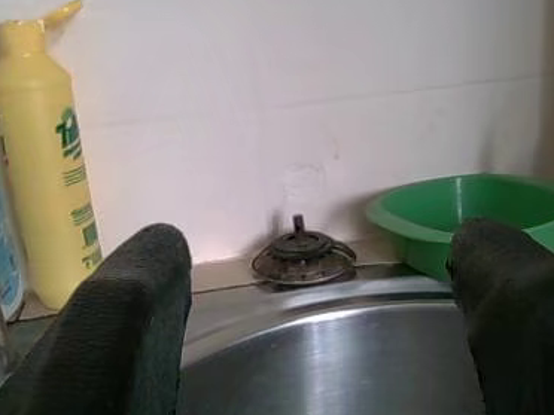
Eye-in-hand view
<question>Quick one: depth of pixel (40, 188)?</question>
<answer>Pixel (40, 188) sits about 38.5 cm away.</answer>
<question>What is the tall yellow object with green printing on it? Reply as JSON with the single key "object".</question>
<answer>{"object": "bottle"}</answer>
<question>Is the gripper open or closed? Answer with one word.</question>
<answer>Open</answer>
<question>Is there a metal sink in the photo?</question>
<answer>Yes, there is.</answer>
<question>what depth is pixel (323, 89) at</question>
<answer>Roughly 44.8 cm from the viewpoint.</answer>
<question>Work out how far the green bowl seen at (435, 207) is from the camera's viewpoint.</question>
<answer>That's 47.3 cm.</answer>
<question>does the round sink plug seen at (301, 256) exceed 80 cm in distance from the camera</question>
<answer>no</answer>
